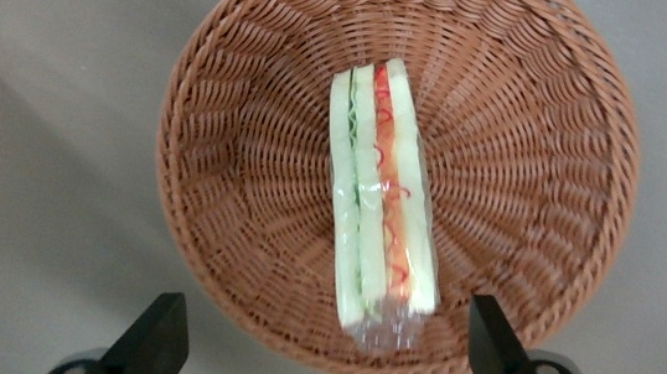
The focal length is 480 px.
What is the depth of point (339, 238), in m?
0.254
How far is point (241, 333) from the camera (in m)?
0.399
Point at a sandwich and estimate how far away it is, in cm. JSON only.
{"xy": [384, 196], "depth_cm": 25.7}
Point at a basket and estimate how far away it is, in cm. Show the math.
Pixel: (526, 130)
Edges: (178, 244), (615, 65)
Size in the image = √((615 − 178)² + (244 − 65)²) = 472 px
Actual size ≈ 29.0 cm
Distance from the camera = focal length × actual size / size in the image = 480 × 29.0 / 472 = 29.5 cm
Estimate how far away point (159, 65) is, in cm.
34.0
